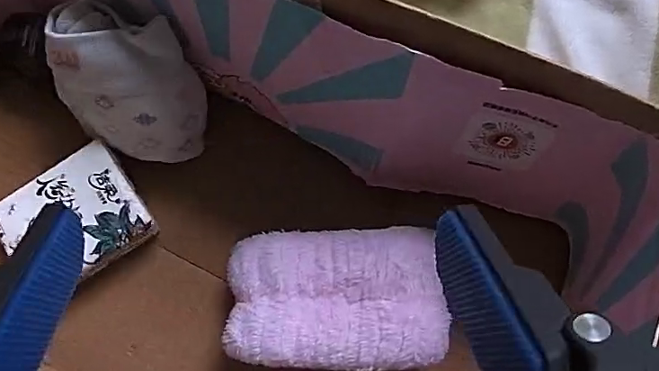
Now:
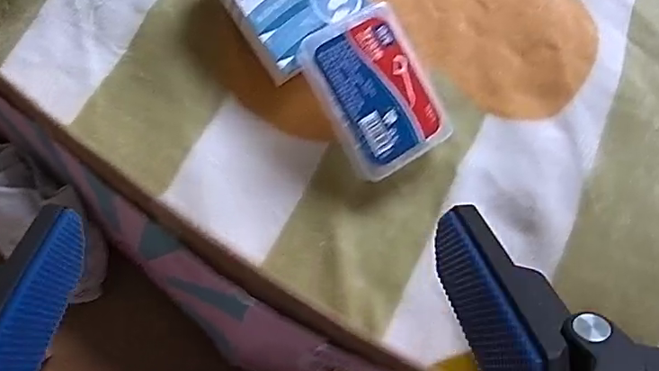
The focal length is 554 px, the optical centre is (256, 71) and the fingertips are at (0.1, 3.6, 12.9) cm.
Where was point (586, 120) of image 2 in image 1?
out of view
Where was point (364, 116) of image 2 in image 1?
out of view
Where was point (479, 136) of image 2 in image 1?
out of view
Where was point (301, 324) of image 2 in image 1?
[473, 74]
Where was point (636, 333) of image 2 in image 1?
out of view
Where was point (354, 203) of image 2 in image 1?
[450, 4]
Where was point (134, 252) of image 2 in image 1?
[242, 83]
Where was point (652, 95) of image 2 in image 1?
out of view
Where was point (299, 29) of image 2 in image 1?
out of view
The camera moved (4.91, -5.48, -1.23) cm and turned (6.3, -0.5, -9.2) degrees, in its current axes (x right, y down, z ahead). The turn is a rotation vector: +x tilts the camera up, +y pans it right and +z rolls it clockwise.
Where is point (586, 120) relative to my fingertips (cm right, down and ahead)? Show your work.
Match in image 1: out of view, so can't triangulate
Depth: about 26.4 cm
Right of the camera: about 18.1 cm
Down from the camera: about 2.7 cm
Offset = (right, down, depth) - fingertips = (18.1, 2.7, 26.4) - (0.1, 3.6, 12.9) = (18.0, -0.9, 13.5) cm
Between the fingers? no
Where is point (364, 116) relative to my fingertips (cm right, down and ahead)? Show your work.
Match in image 1: out of view, so can't triangulate
Depth: about 26.2 cm
Right of the camera = (x - centre x) * depth / focal length = (364 - 256) * 26.2 / 554 = 5.1 cm
Down from the camera = (y - centre y) * depth / focal length = (116 - 71) * 26.2 / 554 = 2.1 cm
Offset = (right, down, depth) - fingertips = (5.1, 2.1, 26.2) - (0.1, 3.6, 12.9) = (5.0, -1.5, 13.3) cm
Between the fingers? no
